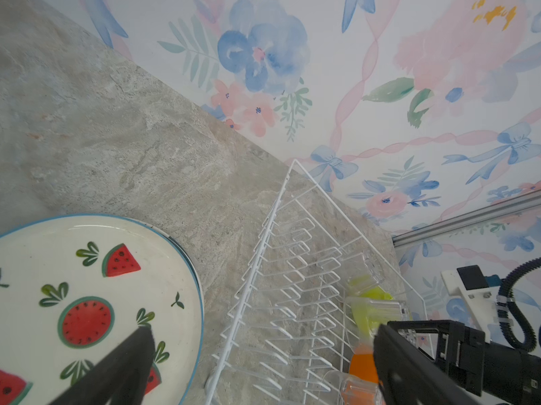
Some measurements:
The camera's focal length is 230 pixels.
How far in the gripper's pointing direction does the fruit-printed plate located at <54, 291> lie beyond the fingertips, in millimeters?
About 90 millimeters.
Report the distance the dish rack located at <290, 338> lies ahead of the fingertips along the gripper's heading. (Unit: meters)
0.17 meters.
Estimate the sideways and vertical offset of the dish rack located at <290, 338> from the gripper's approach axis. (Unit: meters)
In the gripper frame, pointing the fingers straight at the dish rack located at <290, 338> calls for a shift of 0.05 meters to the right and 0.25 meters down.
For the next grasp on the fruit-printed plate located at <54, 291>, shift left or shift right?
Left, judging by the image.
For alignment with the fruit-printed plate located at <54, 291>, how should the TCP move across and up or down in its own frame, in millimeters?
The alignment correction needed for the fruit-printed plate located at <54, 291> in the gripper's own frame is 185 millimeters to the left and 65 millimeters down.
